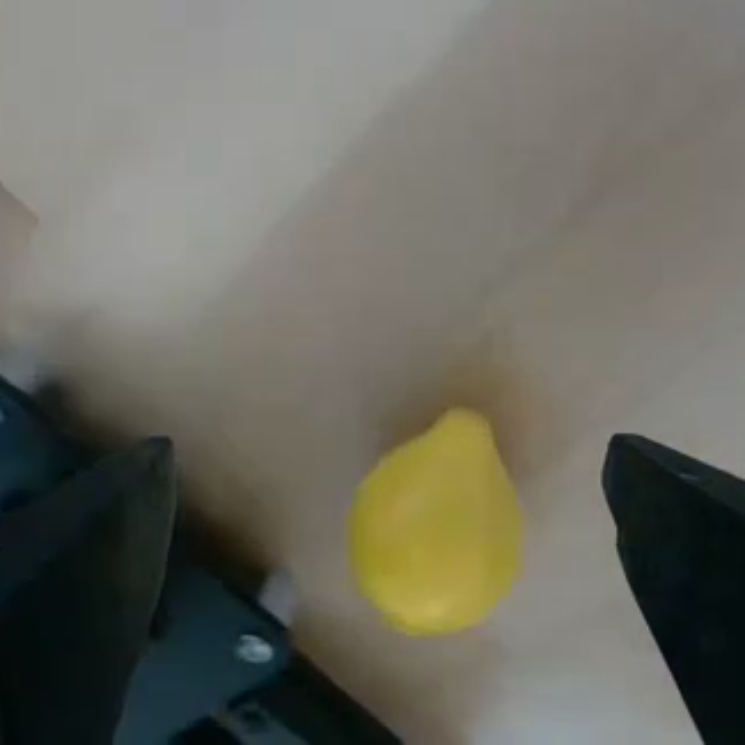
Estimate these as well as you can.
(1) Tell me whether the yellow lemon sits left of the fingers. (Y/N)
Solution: N
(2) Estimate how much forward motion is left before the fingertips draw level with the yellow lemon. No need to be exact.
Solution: 2 inches
